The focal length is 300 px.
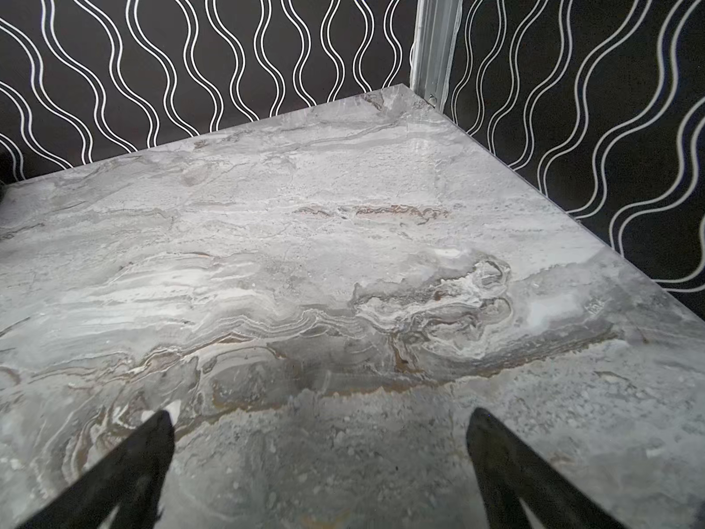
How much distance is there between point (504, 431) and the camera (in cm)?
8.4

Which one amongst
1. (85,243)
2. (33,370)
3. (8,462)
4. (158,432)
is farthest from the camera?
(85,243)

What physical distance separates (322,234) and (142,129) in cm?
31.4

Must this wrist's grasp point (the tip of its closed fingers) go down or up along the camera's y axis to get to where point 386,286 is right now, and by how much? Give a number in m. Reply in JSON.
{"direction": "up", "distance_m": 0.035}

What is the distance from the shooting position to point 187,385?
0.535 ft

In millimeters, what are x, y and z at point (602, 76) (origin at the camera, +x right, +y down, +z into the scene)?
(170, -121, 220)

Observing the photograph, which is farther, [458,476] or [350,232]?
[350,232]

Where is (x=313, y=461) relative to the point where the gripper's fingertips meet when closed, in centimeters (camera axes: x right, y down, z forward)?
(-1.0, 3.9, 4.6)

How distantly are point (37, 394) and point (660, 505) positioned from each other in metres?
0.310

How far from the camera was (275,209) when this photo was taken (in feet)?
0.848

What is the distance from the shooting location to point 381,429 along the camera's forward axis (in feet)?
0.492

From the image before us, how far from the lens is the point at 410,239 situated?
9.10 inches

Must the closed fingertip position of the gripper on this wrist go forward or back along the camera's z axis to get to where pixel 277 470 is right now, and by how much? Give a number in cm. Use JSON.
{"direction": "forward", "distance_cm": 4.3}

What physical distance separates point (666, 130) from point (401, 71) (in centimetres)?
31.8

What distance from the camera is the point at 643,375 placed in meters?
0.166

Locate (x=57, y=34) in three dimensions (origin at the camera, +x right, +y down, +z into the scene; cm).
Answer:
(-31.6, -23.0, 28.1)

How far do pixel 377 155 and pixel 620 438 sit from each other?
257mm

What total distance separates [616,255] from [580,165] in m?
0.074

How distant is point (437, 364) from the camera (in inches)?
6.70

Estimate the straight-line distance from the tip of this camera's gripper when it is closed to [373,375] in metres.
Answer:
0.074

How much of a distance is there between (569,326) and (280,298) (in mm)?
175

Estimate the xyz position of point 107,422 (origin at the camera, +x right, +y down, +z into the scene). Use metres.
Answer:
(-0.135, 0.081, 0.151)

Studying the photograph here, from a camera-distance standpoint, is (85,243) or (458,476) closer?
(458,476)

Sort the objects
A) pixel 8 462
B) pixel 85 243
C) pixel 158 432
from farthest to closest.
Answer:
pixel 85 243 > pixel 8 462 > pixel 158 432

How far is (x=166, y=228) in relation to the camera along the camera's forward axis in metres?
0.247

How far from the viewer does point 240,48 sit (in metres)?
0.345

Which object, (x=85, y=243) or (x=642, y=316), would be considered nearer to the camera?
(x=642, y=316)
